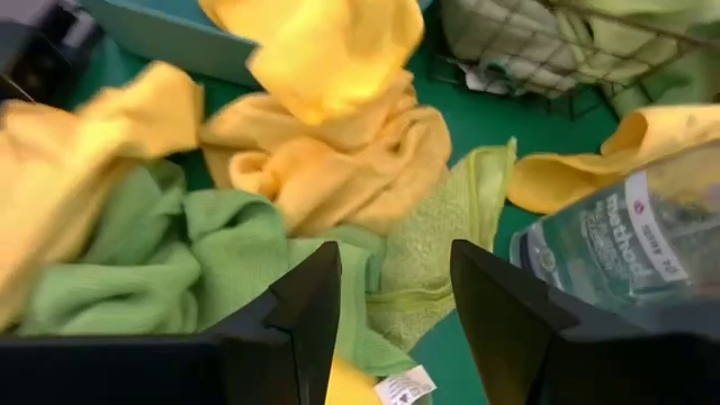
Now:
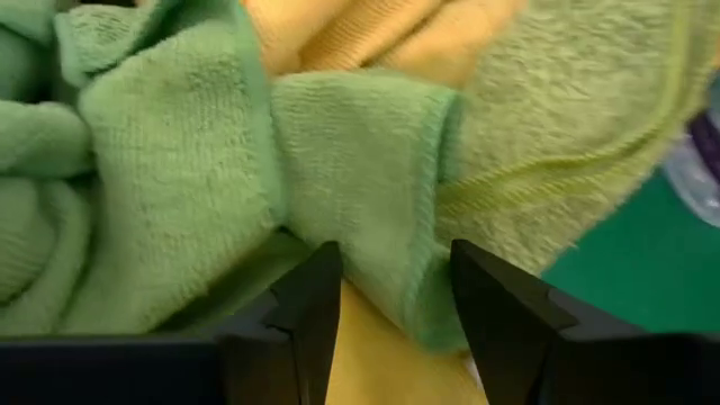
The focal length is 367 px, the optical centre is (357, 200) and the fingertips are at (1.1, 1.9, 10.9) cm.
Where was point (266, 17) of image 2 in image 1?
[288, 206]
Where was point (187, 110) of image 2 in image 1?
[249, 259]
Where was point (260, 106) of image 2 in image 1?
[283, 259]
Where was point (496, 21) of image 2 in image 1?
[405, 206]
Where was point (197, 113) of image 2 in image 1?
[254, 261]
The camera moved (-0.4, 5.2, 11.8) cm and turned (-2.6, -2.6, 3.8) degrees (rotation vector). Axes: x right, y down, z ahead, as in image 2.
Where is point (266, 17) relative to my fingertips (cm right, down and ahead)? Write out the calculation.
In image 1: (288, 206)
Lens distortion: small
With the camera's turn undone = (288, 206) rotated by (2.6, 2.6, -3.8) degrees = (305, 193)
Shift in y = 193 − 17 = 176 px
Pixels from centre = 193 − 200 = -7 px
Depth = (focal length × move down − pixels from centre × move ahead) ÷ shift = (367 × 5.2 − (-7) × 11.8) ÷ 176 = (1908.4 − (-82.6)) ÷ 176 = 1991 ÷ 176 = 11.3 cm
Right of the camera = (x − centre x) × depth ÷ focal length = (266 − 357) × 11.3 ÷ 367 = -2.8 cm
Down from the camera = (y − centre y) × depth ÷ focal length = (17 − 200) × 11.3 ÷ 367 = -5.6 cm
From the fingertips = (right, down, depth) − fingertips = (-2.8, -5.6, 11.3) − (1.1, 1.9, 10.9) = (-3.9, -7.5, 0.4) cm
Between the fingers? no
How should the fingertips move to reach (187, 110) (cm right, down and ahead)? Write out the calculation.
In image 1: (249, 259)
Lens distortion: small
With the camera's turn undone = (249, 259) rotated by (2.6, 2.6, -3.8) degrees = (271, 248)
Shift in y = 248 − 110 = 138 px
Pixels from centre = 248 − 200 = 48 px
Depth = (focal length × move down − pixels from centre × move ahead) ÷ shift = (367 × 5.2 − 48 × 11.8) ÷ 138 = (1908.4 − 566.4) ÷ 138 = 1342 ÷ 138 = 9.7 cm
Right of the camera = (x − centre x) × depth ÷ focal length = (187 − 357) × 9.7 ÷ 367 = -4.5 cm
Down from the camera = (y − centre y) × depth ÷ focal length = (110 − 200) × 9.7 ÷ 367 = -2.4 cm
From the fingertips = (right, down, depth) − fingertips = (-4.5, -2.4, 9.7) − (1.1, 1.9, 10.9) = (-5.6, -4.3, -1.2) cm
Between the fingers? no
